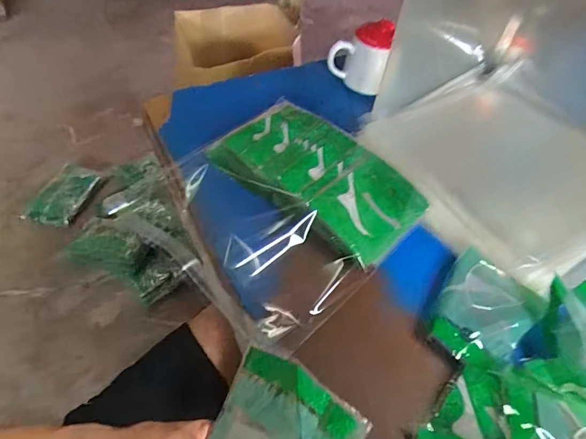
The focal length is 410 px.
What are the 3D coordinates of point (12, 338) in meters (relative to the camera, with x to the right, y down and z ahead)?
(-0.801, 0.341, 1.158)

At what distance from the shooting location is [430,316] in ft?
1.442

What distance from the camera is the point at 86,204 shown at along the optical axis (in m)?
1.419

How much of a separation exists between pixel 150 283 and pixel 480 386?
1.042 meters

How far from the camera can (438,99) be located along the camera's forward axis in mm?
675

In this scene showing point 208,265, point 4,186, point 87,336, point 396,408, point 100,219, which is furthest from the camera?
point 4,186

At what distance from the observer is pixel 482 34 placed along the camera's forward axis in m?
0.715

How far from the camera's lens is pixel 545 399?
38.3 centimetres

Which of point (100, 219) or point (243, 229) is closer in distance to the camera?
point (243, 229)

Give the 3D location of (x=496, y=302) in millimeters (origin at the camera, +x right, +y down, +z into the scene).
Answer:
(227, 92, 451)

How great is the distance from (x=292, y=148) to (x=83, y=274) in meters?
1.000

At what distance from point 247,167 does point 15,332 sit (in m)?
1.059

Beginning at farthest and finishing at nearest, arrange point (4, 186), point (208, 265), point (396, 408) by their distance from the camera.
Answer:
point (4, 186) → point (208, 265) → point (396, 408)

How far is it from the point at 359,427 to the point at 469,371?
0.472ft

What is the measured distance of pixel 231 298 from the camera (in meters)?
0.455

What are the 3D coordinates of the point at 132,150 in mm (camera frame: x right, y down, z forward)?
(-697, -299, 1764)

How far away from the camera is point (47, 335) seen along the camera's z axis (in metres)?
1.162

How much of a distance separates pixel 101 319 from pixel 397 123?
1.032 metres

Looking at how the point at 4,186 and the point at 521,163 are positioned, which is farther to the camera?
the point at 4,186

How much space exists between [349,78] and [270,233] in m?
0.384

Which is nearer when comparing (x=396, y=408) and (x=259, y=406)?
(x=259, y=406)

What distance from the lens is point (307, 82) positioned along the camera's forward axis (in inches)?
28.41

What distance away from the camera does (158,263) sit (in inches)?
48.48
